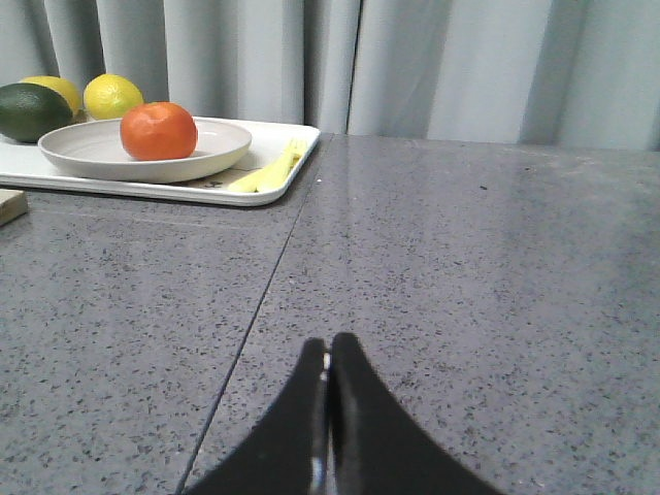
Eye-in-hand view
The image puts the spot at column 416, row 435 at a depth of 74 millimeters.
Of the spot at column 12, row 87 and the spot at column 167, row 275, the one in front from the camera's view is the spot at column 167, row 275.
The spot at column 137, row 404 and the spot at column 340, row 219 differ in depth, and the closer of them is the spot at column 137, row 404.
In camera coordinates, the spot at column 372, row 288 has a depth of 306 millimeters.
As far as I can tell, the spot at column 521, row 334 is 266 millimeters from the camera.
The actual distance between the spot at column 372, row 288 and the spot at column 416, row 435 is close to 232 millimeters.
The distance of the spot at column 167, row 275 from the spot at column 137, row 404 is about 109 millimeters.
